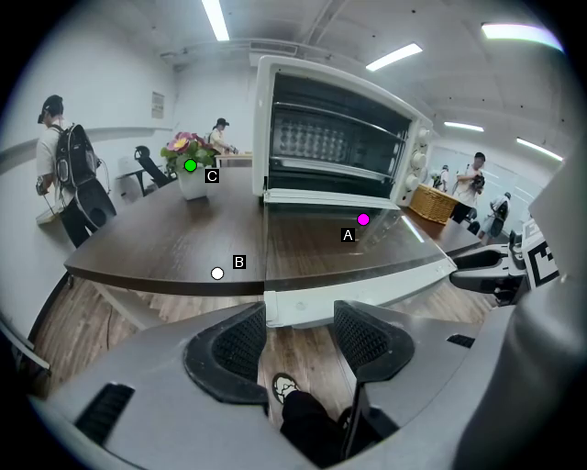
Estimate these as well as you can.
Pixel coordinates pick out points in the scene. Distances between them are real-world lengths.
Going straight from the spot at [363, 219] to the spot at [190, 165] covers 364 mm.
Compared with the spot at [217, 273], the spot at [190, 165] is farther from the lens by 95 mm.
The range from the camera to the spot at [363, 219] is 262 mm.
